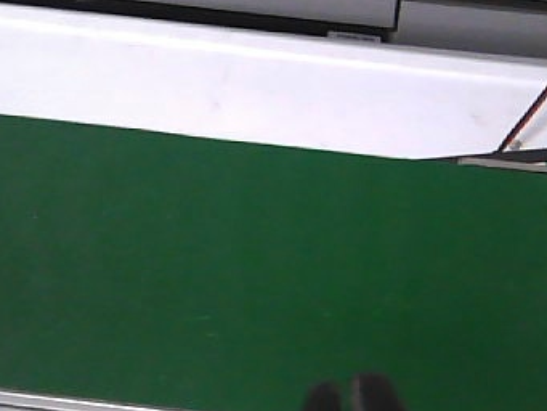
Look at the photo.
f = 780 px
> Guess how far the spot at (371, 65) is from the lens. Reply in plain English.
I'd estimate 53.7 centimetres.
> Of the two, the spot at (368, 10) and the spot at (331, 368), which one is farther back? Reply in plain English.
The farther one is the spot at (368, 10).
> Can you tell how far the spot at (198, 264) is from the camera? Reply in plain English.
Approximately 34.6 centimetres.
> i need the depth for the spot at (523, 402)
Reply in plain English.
The spot at (523, 402) sits about 29.5 centimetres away.
